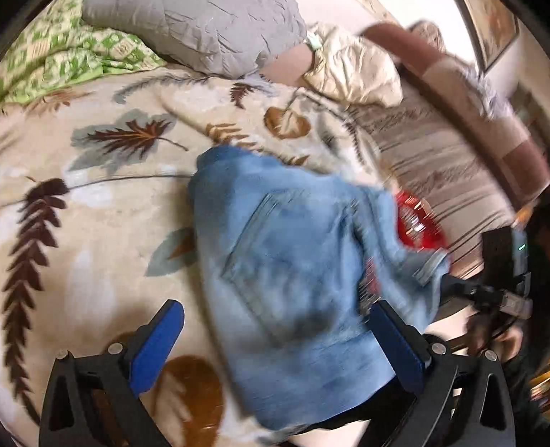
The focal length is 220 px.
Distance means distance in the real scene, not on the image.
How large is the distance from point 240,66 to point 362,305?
477 millimetres

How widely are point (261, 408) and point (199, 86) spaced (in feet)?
1.554

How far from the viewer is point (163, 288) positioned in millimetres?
148

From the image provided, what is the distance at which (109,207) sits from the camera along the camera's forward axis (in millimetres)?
156

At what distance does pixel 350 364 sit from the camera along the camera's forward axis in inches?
4.66

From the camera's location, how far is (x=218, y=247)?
0.460 ft

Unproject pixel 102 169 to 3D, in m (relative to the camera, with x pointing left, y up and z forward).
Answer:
(0.173, 0.058, 0.167)

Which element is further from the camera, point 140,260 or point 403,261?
point 403,261

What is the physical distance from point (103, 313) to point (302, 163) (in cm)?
29.1

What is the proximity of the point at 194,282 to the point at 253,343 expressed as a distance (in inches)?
2.77

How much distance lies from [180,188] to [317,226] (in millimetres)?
142

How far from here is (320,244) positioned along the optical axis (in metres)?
0.146

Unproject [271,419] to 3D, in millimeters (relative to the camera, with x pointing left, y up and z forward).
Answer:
(2, -129, 103)

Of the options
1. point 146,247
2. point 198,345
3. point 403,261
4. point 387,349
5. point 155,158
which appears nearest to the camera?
point 387,349

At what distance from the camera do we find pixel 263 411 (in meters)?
0.107

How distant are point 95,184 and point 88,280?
0.097 metres

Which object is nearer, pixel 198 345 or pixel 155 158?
pixel 198 345

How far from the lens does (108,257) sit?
5.34 inches

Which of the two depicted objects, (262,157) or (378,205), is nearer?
(262,157)

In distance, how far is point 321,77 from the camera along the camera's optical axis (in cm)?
59.5

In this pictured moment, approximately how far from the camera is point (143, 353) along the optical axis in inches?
2.48

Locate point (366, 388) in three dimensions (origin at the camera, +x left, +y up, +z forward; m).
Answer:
(-0.063, -0.111, 0.110)

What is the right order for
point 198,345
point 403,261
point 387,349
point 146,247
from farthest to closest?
1. point 403,261
2. point 146,247
3. point 198,345
4. point 387,349
